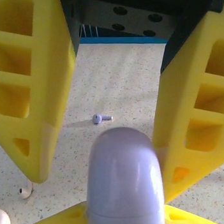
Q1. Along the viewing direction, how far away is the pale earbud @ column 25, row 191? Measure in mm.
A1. 316 millimeters.

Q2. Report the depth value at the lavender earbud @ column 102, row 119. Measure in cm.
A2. 42.3 centimeters.

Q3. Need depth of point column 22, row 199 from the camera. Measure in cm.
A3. 32.0 centimeters.

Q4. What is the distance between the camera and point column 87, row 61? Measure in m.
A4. 0.604 meters.

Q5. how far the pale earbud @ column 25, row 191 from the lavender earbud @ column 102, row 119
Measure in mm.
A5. 168 millimeters.

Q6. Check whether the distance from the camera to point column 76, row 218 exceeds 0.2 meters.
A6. No.

